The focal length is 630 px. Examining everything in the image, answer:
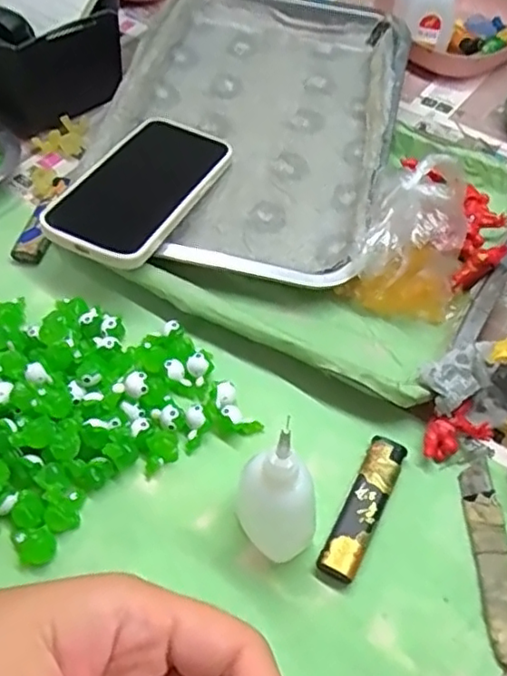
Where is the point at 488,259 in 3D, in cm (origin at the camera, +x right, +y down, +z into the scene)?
(15.2, -5.1, 40.0)

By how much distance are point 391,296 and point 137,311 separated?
0.17 meters

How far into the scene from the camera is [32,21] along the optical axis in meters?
0.58

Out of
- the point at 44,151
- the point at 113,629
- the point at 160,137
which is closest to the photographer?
the point at 113,629

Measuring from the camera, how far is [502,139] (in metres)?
0.53

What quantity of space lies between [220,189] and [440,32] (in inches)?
11.62

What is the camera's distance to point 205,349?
39.0 cm

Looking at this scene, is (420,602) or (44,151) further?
(44,151)

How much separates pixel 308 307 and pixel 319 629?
0.641 feet

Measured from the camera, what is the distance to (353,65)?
1.803ft

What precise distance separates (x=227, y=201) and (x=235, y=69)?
16.3 cm

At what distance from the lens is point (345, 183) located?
0.47 m

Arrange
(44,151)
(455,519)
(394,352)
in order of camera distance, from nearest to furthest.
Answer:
(455,519), (394,352), (44,151)

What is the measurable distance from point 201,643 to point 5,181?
414 millimetres

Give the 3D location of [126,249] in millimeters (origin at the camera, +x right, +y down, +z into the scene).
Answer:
(-78, -55, 384)

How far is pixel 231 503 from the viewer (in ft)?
1.08

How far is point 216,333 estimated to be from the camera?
1.279ft

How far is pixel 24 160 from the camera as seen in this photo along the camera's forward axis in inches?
20.36

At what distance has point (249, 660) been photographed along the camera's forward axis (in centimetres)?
17.0

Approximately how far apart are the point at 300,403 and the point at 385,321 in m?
0.09

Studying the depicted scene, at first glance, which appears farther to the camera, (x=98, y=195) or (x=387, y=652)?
(x=98, y=195)

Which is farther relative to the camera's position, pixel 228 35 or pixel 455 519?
pixel 228 35

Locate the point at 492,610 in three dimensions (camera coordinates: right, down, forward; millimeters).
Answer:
(114, 129, 298)
